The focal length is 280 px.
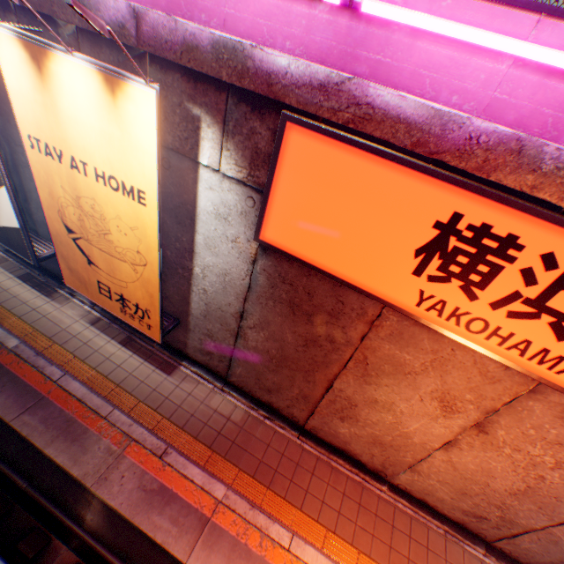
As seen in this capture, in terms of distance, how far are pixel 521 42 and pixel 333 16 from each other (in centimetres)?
170

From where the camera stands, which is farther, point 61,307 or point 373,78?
point 61,307

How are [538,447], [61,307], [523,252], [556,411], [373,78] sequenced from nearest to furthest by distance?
[523,252] < [373,78] < [556,411] < [538,447] < [61,307]

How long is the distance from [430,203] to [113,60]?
439cm

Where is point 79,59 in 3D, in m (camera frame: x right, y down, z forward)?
(-2.31, -2.54, 3.22)

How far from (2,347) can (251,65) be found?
7.53 metres

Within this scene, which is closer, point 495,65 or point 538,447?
point 495,65

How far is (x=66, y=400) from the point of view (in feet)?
18.6

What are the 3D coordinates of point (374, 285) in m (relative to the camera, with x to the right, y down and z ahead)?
(1.18, 0.05, 3.60)

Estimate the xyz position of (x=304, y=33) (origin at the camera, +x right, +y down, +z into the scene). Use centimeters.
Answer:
(24, -266, 301)

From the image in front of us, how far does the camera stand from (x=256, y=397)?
6.36 metres

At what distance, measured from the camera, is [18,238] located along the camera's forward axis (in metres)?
6.02

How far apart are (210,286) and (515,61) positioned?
4.78 metres

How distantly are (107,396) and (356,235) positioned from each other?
5.95m

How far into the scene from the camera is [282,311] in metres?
4.72

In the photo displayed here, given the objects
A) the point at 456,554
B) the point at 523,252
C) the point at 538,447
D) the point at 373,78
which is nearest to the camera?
the point at 523,252

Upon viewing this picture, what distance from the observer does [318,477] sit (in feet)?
18.8

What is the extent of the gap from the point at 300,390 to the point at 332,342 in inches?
63.1

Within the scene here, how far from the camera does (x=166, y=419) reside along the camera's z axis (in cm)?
584

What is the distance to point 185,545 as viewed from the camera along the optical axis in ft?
14.8

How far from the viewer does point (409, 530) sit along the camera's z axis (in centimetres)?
543

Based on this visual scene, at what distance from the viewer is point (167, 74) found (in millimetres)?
3502

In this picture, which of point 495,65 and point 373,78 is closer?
point 495,65
